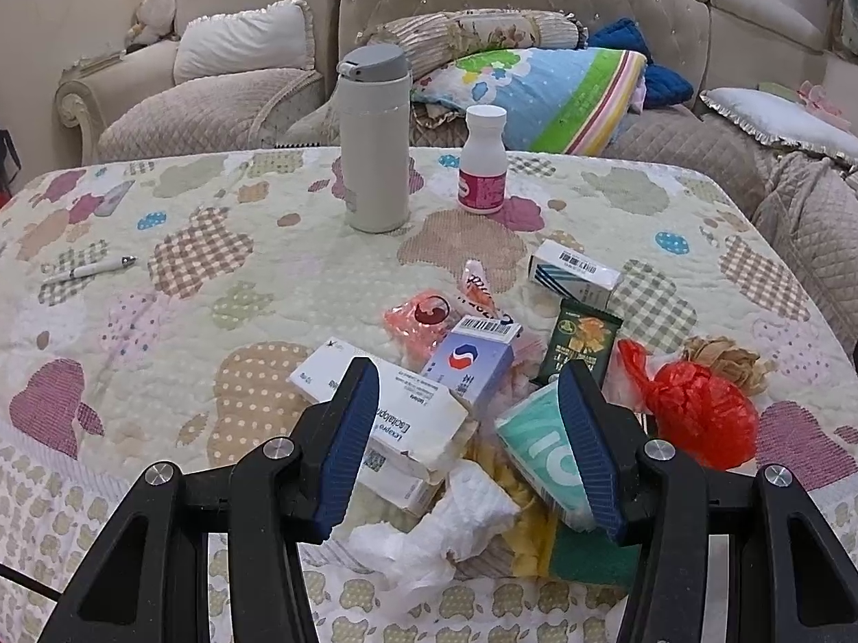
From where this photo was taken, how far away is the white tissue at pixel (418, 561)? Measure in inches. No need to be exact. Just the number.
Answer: 6
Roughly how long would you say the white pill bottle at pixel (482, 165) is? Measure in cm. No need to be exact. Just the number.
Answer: 11
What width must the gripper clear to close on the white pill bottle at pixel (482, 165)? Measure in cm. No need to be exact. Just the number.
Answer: 5
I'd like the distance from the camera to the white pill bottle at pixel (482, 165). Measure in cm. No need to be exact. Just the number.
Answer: 41
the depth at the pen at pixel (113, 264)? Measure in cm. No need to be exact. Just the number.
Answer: 33
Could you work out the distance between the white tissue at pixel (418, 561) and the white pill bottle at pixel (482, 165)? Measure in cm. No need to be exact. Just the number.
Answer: 34
